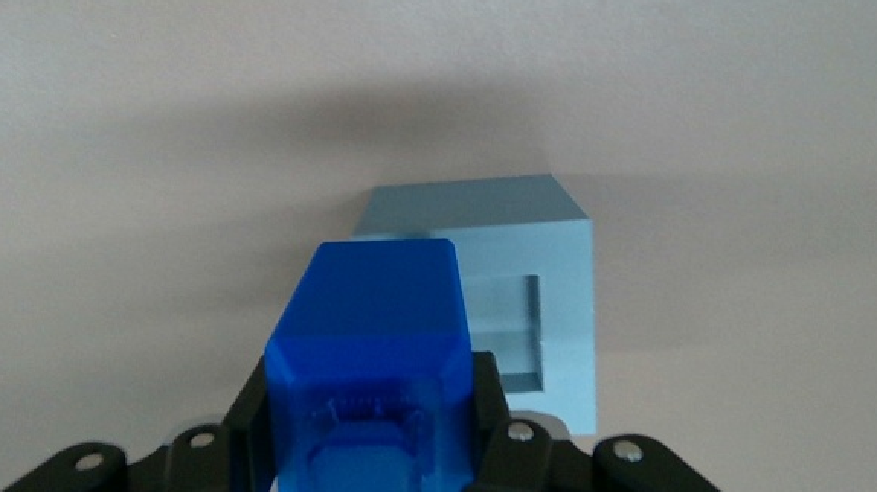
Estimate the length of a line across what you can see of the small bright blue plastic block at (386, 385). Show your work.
Actual size ≈ 4.5 cm
Endpoints: (268, 388), (472, 383)
Size in the image = √((472 - 268)² + (388 - 383)²) = 204 px
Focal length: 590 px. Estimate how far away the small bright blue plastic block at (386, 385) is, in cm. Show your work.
Distance = focal length × actual size / size in the image = 590 × 4.5 / 204 = 13.0 cm
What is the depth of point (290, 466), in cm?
12.6
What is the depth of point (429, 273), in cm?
16.3
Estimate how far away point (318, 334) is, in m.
0.133
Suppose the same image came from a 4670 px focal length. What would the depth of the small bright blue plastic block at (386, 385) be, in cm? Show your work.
Distance = focal length × actual size / size in the image = 4670 × 4.5 / 204 = 103.0 cm
